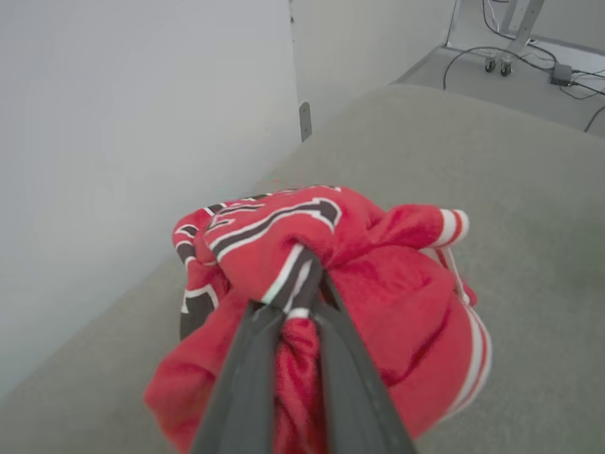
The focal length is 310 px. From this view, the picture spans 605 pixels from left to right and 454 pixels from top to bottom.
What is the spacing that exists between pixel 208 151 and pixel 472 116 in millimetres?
470

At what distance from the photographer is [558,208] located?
15.62 inches

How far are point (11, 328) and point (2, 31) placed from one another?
34.7cm

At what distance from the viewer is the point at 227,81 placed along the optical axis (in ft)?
1.49

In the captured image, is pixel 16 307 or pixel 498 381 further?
pixel 16 307

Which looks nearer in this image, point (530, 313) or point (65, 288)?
point (530, 313)

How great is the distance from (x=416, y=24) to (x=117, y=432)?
1.11 metres

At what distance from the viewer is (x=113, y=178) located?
0.39m

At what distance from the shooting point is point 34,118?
30.0 cm

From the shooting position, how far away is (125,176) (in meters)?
0.40

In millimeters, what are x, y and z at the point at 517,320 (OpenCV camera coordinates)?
(212, 92, 305)

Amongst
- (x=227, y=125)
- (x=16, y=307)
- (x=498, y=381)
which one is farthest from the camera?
(x=227, y=125)

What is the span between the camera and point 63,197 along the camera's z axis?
0.36 meters

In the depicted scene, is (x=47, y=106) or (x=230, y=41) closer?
(x=47, y=106)

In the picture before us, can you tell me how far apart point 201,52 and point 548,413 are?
544mm

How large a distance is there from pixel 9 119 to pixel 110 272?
0.24 metres

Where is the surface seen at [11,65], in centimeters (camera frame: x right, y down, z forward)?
(-27.6, -15.3, 26.7)

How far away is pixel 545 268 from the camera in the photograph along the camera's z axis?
340 mm

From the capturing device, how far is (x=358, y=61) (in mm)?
742

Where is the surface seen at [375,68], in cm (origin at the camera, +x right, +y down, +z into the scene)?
(19.6, -42.7, 81.6)

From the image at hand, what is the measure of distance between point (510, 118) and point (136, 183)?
0.62m

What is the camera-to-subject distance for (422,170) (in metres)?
0.46

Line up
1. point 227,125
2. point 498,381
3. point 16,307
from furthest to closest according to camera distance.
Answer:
point 227,125, point 16,307, point 498,381
